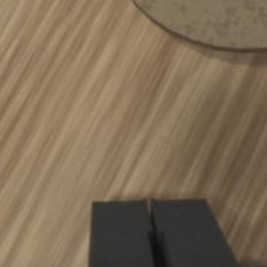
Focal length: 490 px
Prompt: How long would a straight line from the surface at x=148, y=145 to the surface at x=178, y=85 be, in centimeters? A rough figure will do.
Response: 2

Prompt: I want to know how far the surface at x=148, y=145 is from the camera. I need it in centimeters. A rough figure will do.
Response: 15

Prompt: What's the depth of the surface at x=243, y=17 in this frame, in centimeters? A rough figure will do.
Response: 15

Prompt: What's the z-distance of the surface at x=178, y=85 from the camera, in centimeters? A rough figure will do.
Response: 16

